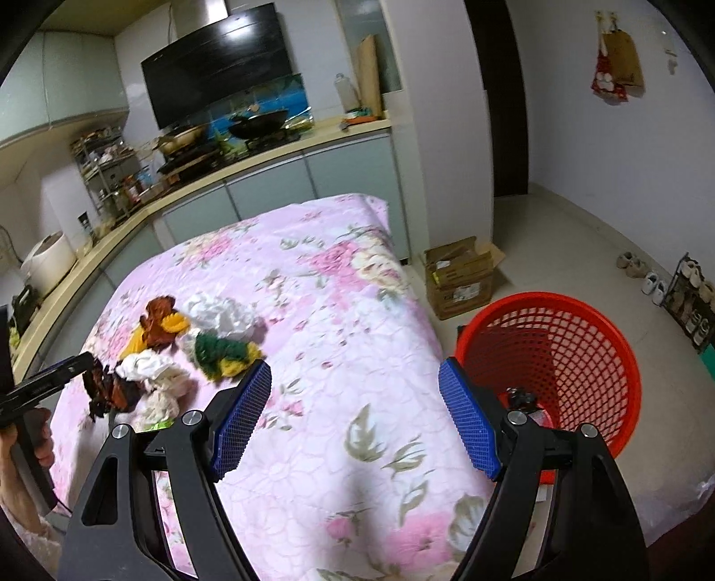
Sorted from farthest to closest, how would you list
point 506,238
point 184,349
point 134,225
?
point 506,238 > point 134,225 > point 184,349

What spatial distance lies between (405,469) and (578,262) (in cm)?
162.1

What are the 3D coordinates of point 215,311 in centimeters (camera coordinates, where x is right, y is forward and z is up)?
(-13.9, 24.8, -1.7)

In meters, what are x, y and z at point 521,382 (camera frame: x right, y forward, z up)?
(0.242, 0.332, -0.129)

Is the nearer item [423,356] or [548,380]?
[423,356]

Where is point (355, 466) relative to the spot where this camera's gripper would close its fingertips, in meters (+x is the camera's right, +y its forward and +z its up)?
(-0.001, 0.034, -0.082)

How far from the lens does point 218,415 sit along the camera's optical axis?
74mm

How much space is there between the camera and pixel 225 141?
134.7 cm

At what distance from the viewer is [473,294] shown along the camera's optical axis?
3.536 ft

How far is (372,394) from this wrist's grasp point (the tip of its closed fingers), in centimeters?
8.6

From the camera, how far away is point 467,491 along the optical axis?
0.134 metres

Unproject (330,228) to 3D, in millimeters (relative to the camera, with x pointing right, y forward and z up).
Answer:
(-41, 455, 110)

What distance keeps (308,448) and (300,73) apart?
1741 millimetres

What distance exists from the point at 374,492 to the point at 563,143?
2.278m

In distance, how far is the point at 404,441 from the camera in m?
0.171

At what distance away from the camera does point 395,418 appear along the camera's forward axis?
0.186 m

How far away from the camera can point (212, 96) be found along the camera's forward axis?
1.083 meters

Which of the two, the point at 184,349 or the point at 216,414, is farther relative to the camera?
the point at 184,349

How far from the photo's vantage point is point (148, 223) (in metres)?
1.000

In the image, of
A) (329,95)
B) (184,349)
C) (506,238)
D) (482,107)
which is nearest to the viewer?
(184,349)

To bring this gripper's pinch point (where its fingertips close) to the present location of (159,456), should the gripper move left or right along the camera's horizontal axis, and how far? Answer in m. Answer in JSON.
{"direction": "left", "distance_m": 0.059}

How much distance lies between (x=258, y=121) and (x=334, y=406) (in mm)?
1274

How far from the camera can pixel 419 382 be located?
207 mm

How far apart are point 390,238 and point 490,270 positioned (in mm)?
744

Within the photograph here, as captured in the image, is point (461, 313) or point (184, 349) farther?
point (461, 313)

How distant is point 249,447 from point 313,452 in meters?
0.056

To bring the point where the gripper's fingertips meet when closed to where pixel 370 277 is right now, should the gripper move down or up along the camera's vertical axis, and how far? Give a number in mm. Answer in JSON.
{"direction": "up", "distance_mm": 56}
